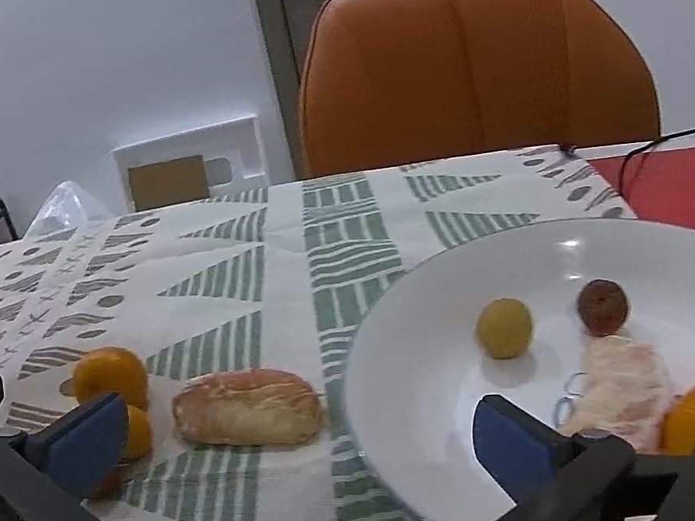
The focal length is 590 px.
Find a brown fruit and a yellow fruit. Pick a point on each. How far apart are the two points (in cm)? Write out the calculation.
Brown fruit: pixel (602, 307), depth ≈ 23.6 cm
Yellow fruit: pixel (504, 328), depth ≈ 24.2 cm
Difference across the image ≈ 4.7 cm
Depth difference = 24.2 - 23.6 = 0.6 cm
Straight-line distance = √(difference across the image² + depth difference²) = √(4.7² + 0.6²) = 4.7 cm
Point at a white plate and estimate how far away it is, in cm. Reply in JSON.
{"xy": [438, 368], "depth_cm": 24.3}
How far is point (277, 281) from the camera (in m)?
0.36
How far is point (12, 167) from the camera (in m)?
1.79
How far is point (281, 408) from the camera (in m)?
0.24
